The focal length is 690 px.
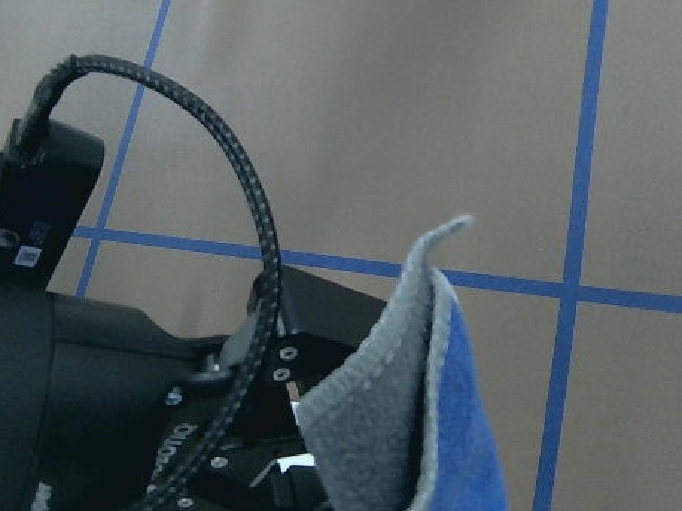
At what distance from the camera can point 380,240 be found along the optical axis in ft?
1.657

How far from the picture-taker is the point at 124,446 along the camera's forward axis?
174 mm

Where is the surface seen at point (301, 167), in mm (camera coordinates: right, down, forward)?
(-32, -71, 548)

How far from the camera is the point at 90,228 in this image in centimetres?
61.8

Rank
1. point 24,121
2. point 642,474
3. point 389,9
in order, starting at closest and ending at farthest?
point 24,121, point 642,474, point 389,9

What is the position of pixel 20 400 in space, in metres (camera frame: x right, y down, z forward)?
(-0.075, 0.034, 0.159)

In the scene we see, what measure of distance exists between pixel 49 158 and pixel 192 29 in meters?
0.474

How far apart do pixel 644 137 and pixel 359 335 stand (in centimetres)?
33.7

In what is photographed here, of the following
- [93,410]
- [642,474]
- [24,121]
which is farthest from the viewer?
[642,474]

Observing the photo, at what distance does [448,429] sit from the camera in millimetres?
143

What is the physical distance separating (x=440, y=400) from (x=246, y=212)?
432mm

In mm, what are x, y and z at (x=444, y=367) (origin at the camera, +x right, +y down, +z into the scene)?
(21, 23, 142)

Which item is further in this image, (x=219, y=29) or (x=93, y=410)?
(x=219, y=29)

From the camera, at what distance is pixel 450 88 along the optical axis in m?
0.516

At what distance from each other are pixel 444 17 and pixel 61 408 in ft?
1.500

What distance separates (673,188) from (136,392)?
37.7 cm

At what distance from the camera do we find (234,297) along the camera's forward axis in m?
0.539

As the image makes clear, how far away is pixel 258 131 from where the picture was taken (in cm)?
57.4

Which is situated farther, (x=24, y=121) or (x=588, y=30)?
(x=588, y=30)

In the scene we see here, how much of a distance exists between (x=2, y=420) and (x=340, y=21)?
1.588 ft

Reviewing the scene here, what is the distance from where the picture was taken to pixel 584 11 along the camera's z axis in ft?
1.614

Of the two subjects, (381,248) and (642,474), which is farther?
(381,248)

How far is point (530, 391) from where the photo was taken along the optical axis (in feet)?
1.438
